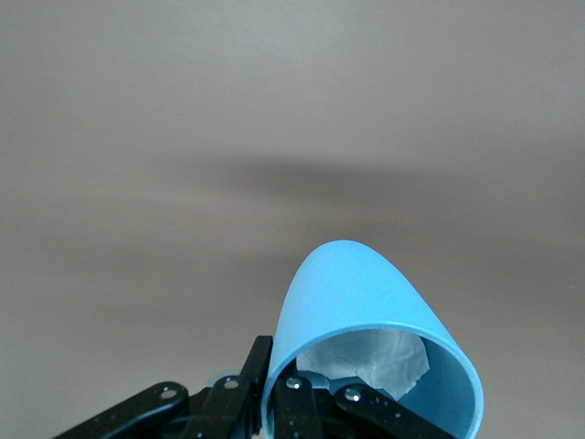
### Pixel (393, 119) vs pixel (261, 363): is the first one farther from the camera? Write 1 for yes and 0 for no.
1

### Pixel (522, 365) vs pixel (374, 411): is the first one farther from the camera? Write 1 for yes and 0 for no.
1

### Pixel (565, 204) vs pixel (432, 34): is the first one farther from the camera? Write 1 for yes and 0 for no.
1

### Can you measure pixel (565, 204) to pixel (219, 110)? Tell me briefly.
Best guess: 34.6 cm.

### So how far is pixel (522, 365) from pixel (393, 119)? Answer in a sentence.
My estimate is 33.2 cm.

### Guess how far pixel (219, 110) is from the lens. Tell me briefly.
Maybe 31.7 cm.

